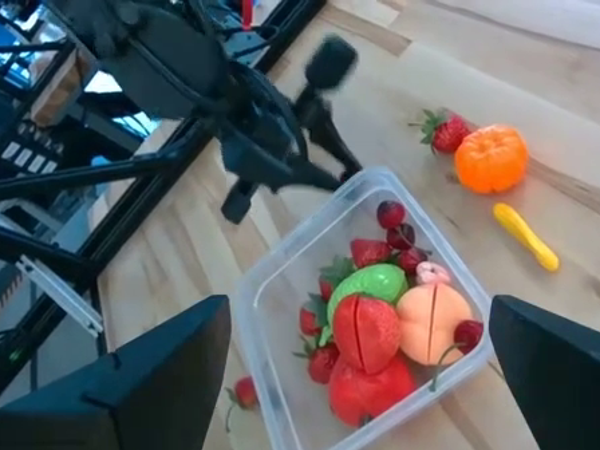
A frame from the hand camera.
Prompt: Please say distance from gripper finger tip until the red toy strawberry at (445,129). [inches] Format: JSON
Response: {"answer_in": 11.1}

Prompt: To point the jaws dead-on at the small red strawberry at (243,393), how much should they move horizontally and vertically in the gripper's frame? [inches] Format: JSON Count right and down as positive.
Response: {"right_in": -3.6, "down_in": 8.2}

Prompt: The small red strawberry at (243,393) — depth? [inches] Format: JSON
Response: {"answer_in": 15.3}

